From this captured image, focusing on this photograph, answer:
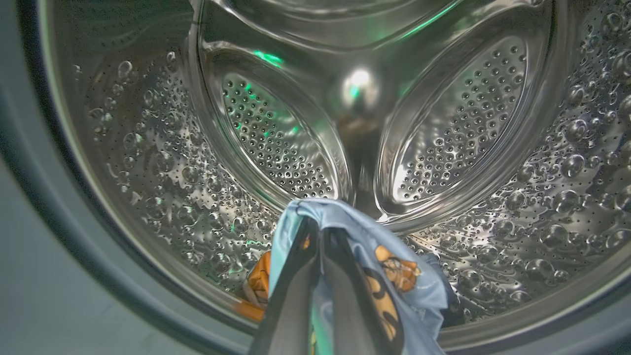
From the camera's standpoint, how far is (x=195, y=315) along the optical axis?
0.17 metres

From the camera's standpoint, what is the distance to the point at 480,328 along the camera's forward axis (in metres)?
0.18

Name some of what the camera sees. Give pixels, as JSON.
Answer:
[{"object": "washing machine", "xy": [148, 148]}]

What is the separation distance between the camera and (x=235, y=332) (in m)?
0.18
